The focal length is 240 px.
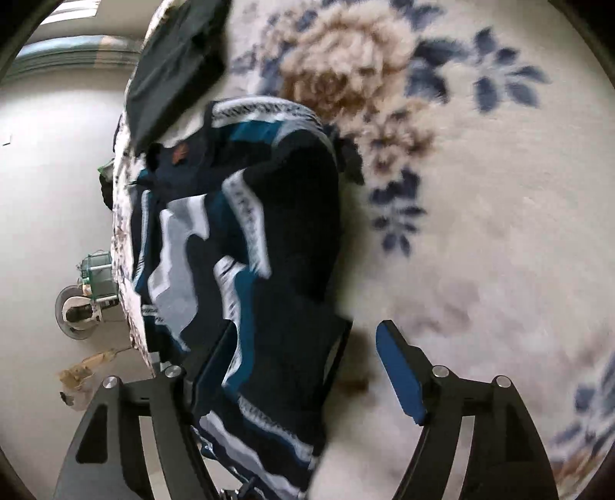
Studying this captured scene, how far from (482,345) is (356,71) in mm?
177

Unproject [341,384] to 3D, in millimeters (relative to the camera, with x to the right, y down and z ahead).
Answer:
(26, 91, 158)

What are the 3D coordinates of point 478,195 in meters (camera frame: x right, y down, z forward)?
(0.083, -0.031, 0.090)

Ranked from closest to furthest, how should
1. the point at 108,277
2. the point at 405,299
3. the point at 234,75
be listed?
the point at 405,299 → the point at 234,75 → the point at 108,277

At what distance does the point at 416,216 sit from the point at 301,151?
0.07 metres

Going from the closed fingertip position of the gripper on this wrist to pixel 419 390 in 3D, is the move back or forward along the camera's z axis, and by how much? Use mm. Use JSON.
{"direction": "back", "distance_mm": 65}

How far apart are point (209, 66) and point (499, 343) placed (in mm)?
353

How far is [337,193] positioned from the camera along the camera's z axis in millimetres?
135

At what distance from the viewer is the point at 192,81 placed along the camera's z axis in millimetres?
202

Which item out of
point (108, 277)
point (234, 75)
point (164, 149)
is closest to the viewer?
point (234, 75)

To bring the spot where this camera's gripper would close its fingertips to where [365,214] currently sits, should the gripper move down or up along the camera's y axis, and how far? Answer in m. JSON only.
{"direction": "up", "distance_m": 0.064}

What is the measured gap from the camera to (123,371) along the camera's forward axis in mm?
1460

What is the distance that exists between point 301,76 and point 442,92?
10.7 centimetres

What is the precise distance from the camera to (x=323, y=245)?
0.14 meters

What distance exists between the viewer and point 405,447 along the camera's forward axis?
0.12m

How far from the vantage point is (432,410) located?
0.06m

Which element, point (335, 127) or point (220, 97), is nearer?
point (335, 127)

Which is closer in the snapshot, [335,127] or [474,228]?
[474,228]

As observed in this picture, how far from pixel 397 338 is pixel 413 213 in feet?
0.21

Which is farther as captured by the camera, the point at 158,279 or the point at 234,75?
the point at 158,279

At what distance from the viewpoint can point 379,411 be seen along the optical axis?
134 millimetres

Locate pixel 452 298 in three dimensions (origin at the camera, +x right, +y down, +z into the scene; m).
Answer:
(0.076, 0.019, 0.106)

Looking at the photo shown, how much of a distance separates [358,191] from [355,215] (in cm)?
1.5

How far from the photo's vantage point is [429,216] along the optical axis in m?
0.11

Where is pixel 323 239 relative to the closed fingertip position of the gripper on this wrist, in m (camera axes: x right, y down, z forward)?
(0.009, -0.049, 0.008)

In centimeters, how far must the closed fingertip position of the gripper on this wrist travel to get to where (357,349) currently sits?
4.4

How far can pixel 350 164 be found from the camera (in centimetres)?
13.6
